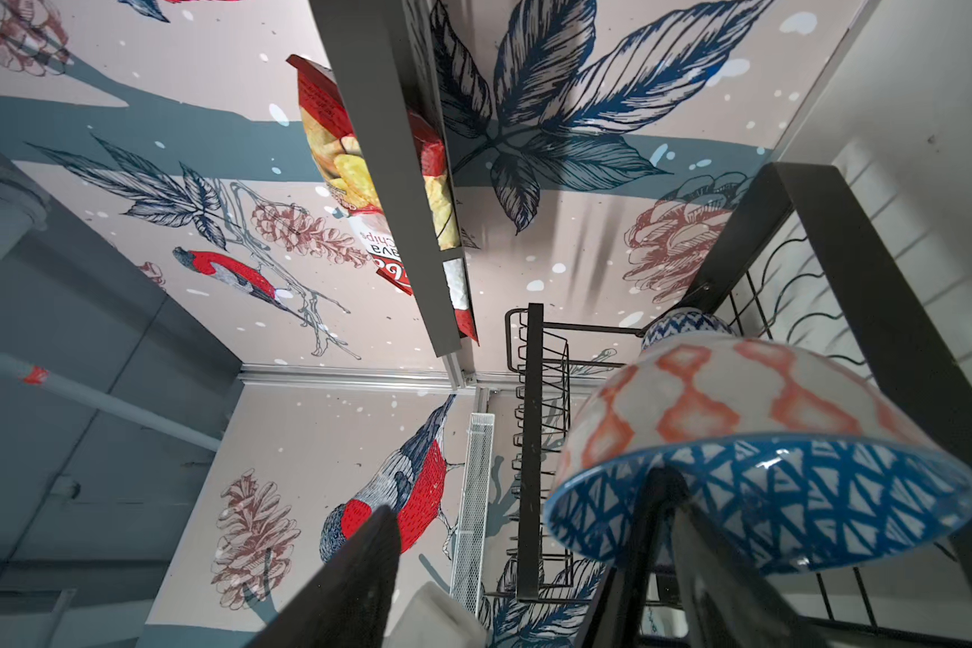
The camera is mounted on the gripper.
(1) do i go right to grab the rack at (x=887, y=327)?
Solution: yes
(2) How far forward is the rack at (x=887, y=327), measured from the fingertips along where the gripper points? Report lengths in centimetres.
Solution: 11.9
